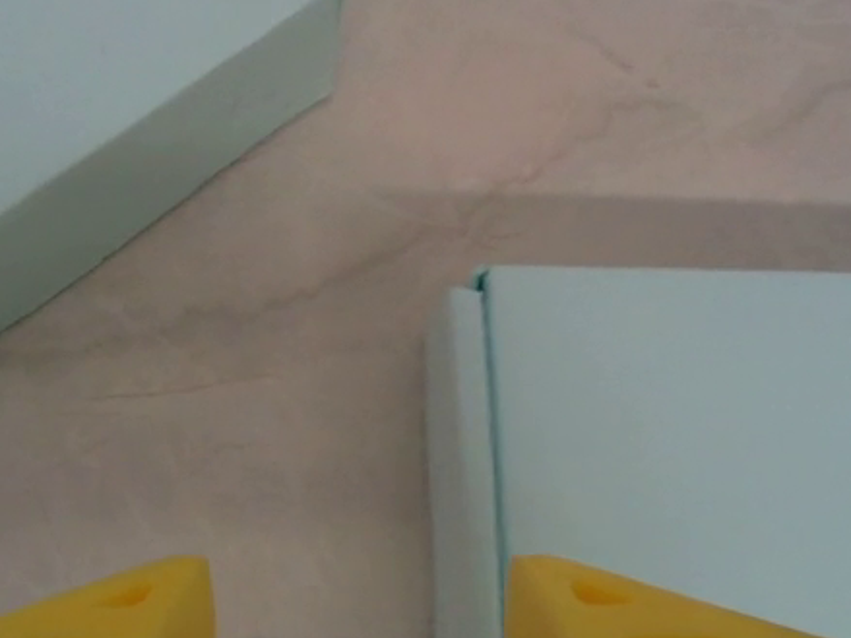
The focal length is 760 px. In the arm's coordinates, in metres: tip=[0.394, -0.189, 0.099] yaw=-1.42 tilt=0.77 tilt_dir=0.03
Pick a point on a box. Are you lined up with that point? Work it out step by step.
Box: at (18, 43)
Going straight down, the gripper lands at: (315, 578)
Offset right in the image ≈ -0.062 m
Offset up in the image ≈ 0.102 m
Image right, in the arm's axes = (cos(yaw), sin(yaw)) = (cos(-1.42), sin(-1.42)) = (0.150, -0.989)
Image up, in the arm's axes = (-sin(yaw), cos(yaw)) = (0.989, 0.150)
Move = offset right × image right + offset up × image up = -0.062 × (0.150, -0.989) + 0.102 × (0.989, 0.150) = (0.092, 0.077) m
Goal = tip + move = (0.394, -0.189) + (0.092, 0.077) = (0.486, -0.112) m
Length of the move = √(0.092² + 0.077²) = 0.120 m
Lined up (within 0.02 m)? 0.120 ≥ 0.02, so no
